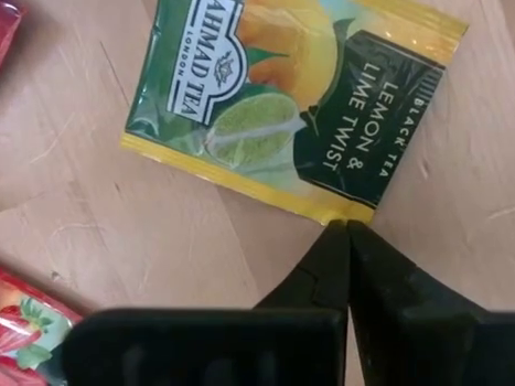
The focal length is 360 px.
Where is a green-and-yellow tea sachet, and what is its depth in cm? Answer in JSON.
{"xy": [292, 73], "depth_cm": 8.9}
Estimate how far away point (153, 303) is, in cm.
11.6
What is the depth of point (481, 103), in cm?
9.3
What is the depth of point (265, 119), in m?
0.092
